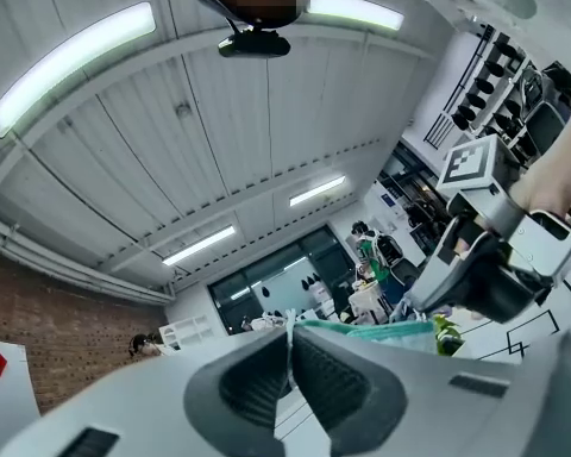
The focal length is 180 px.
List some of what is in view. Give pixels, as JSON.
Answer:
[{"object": "green strip", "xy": [370, 330]}]

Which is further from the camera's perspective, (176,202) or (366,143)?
(366,143)

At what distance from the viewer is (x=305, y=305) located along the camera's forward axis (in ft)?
12.81

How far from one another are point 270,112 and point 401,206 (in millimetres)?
5056

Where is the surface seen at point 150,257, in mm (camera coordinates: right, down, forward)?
(-2219, 451, 2529)

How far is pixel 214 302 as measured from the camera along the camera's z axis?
3740 mm

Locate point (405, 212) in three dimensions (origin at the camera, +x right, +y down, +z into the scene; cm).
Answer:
(364.9, -53.2, 491.7)

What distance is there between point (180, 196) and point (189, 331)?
244.7 cm

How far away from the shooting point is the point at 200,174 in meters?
2.00

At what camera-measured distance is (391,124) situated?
3.08 m

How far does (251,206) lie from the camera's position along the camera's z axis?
10.127ft

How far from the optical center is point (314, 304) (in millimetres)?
3914

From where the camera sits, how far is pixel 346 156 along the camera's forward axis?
3077mm

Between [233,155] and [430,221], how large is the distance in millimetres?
5619

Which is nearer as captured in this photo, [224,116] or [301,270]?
[224,116]

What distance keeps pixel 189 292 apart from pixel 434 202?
7.97 meters

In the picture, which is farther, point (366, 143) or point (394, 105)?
point (366, 143)

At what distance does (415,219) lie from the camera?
189.45 inches
